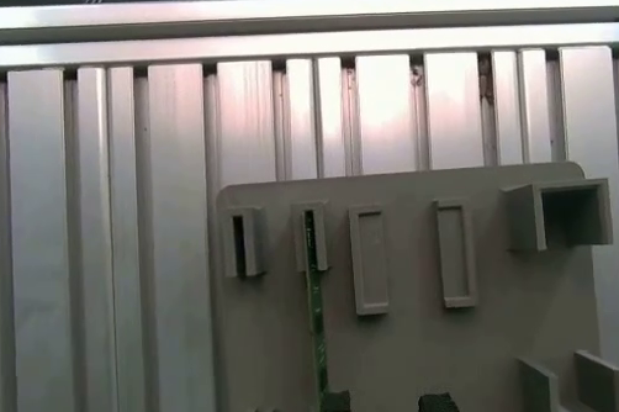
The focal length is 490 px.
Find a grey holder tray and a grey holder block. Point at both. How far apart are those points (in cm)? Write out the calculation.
Grey holder tray: pixel (456, 280), depth ≈ 26.1 cm
Grey holder block: pixel (569, 227), depth ≈ 26.6 cm
Gap in the image plane ≈ 6.9 cm
Depth gap = 26.6 - 26.1 = 0.5 cm
Distance = sqrt(gap in the image plane^2 + depth gap^2) = sqrt(6.9^2 + 0.5^2) = 6.9 cm
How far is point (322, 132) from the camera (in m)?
0.28
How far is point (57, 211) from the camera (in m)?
0.27
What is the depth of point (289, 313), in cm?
26.7
